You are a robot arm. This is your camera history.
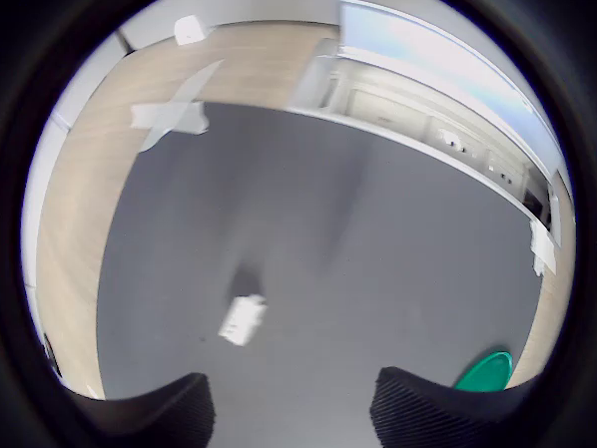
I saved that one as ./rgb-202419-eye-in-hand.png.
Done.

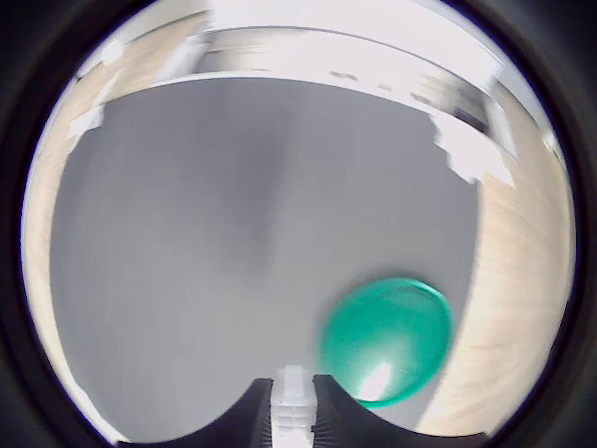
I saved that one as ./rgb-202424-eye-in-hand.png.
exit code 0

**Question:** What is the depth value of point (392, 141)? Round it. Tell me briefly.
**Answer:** Around 0.16 meters.

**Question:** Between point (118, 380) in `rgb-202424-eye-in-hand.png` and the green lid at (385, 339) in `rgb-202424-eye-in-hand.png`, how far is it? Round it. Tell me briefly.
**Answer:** Approximately 0.21 meters.

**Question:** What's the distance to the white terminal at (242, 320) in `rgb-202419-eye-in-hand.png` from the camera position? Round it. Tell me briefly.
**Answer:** About 0.14 meters from the camera.

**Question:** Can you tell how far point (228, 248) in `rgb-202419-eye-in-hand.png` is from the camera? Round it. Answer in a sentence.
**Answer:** It's about 0.17 meters away.

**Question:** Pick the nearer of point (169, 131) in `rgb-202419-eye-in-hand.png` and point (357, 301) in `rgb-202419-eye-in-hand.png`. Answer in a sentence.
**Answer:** The nearer one is point (357, 301) in `rgb-202419-eye-in-hand.png`.

